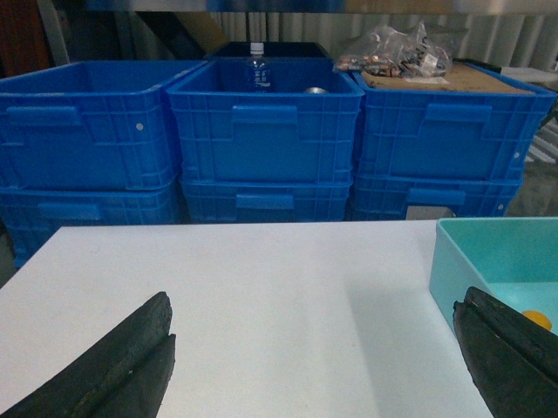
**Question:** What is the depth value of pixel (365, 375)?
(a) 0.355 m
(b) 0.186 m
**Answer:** (a)

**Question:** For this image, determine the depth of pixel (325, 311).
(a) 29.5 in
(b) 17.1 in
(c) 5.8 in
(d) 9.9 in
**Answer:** (b)

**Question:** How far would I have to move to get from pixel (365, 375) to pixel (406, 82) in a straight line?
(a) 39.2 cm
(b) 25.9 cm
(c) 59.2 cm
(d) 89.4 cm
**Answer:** (c)

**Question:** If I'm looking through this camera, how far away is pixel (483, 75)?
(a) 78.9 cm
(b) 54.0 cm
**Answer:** (a)

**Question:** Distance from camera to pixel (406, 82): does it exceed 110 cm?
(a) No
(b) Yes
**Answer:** (a)

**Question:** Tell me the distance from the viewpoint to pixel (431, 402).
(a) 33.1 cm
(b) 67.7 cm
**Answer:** (a)

